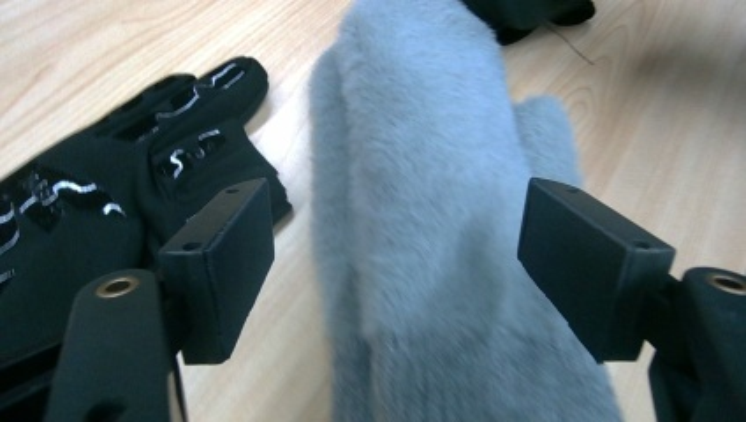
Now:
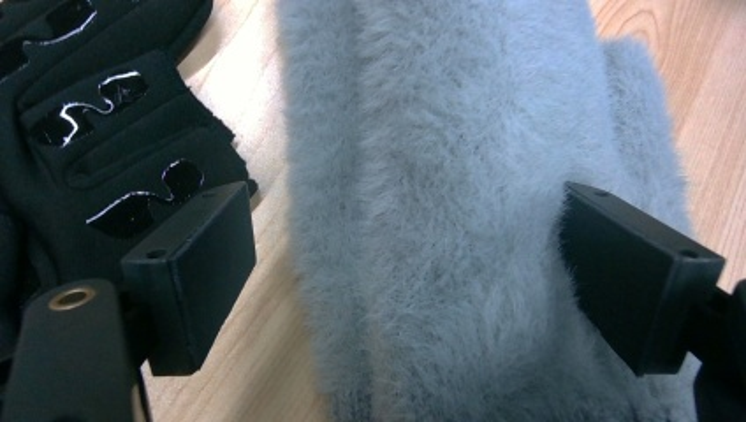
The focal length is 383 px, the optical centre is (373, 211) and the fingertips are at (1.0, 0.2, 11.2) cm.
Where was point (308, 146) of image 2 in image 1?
[325, 179]
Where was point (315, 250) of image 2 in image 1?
[326, 243]
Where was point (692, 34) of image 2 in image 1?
[622, 104]
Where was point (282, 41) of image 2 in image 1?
[312, 112]
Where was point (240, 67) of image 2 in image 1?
[283, 128]
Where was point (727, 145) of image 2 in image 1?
[651, 185]
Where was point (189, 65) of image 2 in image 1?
[251, 127]
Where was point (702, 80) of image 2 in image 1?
[630, 137]
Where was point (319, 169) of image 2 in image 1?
[331, 192]
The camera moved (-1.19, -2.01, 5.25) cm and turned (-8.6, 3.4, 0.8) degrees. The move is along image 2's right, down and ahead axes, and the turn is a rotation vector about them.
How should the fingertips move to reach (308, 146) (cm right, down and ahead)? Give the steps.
Match in image 1: (325, 179)
Lens distortion: small
With the camera's turn undone = (325, 179) rotated by (8.6, -3.4, -0.8) degrees = (299, 120)
Parallax in y = 120 − 146 = -26 px
Pixels from centre = 120 − 211 = -91 px
Depth = (focal length × move down − pixels from centre × move ahead) / parallax = (383 × (-2.01) − (-91) × 5.25) / (-26) = (-769.83 − (-477.75)) / (-26) = -292.08 / (-26) = 11.2 cm
Right of the camera = (x − centre x) × depth / focal length = (308 − 373) × 11.2 / 383 = -1.9 cm
Down from the camera = (y − centre y) × depth / focal length = (146 − 211) × 11.2 / 383 = -1.9 cm
Offset = (right, down, depth) − fingertips = (-1.9, -1.9, 11.2) − (1.0, 0.2, 11.2) = (-2.9, -2.1, 0.0) cm
Between the fingers? no
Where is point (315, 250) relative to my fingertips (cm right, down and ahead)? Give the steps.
Match in image 1: (326, 243)
Lens distortion: small
With the camera's turn undone = (326, 243) rotated by (8.6, -3.4, -0.8) degrees = (303, 186)
Parallax in y = 186 − 250 = -64 px
Pixels from centre = 186 − 211 = -25 px
Depth = (focal length × move down − pixels from centre × move ahead) / parallax = (383 × (-2.01) − (-25) × 5.25) / (-64) = (-769.83 − (-131.25)) / (-64) = -638.58 / (-64) = 10.0 cm
Right of the camera = (x − centre x) × depth / focal length = (315 − 373) × 10.0 / 383 = -1.5 cm
Down from the camera = (y − centre y) × depth / focal length = (250 − 211) × 10.0 / 383 = 1.0 cm
Offset = (right, down, depth) − fingertips = (-1.5, 1.0, 10.0) − (1.0, 0.2, 11.2) = (-2.5, 0.8, -1.2) cm
Between the fingers? maybe
